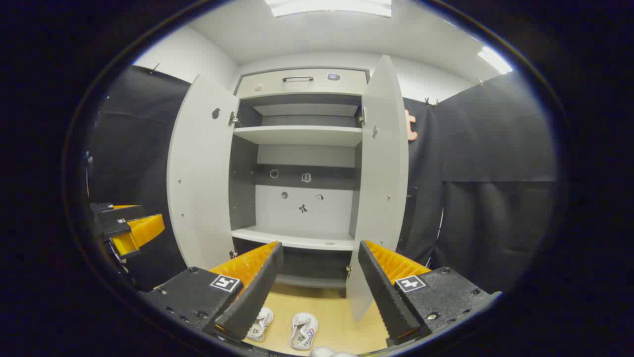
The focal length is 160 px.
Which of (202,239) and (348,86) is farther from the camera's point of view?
(348,86)

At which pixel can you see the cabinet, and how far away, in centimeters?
(292, 240), 54.3 centimeters

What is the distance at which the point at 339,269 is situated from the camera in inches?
24.30

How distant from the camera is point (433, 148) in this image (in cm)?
96.1

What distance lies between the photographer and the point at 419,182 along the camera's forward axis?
3.204 ft

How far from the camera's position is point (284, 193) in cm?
78.0

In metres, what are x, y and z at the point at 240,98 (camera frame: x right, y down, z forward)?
(-0.319, -0.388, 0.505)

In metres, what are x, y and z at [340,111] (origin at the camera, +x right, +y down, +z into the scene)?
(0.101, -0.385, 0.682)

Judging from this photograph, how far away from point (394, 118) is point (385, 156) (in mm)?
93

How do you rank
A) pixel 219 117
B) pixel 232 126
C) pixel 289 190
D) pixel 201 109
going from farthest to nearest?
1. pixel 289 190
2. pixel 232 126
3. pixel 219 117
4. pixel 201 109

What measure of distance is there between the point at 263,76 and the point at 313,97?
0.262 meters

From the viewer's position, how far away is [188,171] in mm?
316

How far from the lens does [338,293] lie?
1.821 ft

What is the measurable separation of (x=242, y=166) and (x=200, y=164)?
0.271 m

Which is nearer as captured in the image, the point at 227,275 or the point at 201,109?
the point at 227,275

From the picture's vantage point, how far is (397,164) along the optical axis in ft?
0.786

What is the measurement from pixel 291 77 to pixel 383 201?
24.25 inches

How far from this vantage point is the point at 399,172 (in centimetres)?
23.1
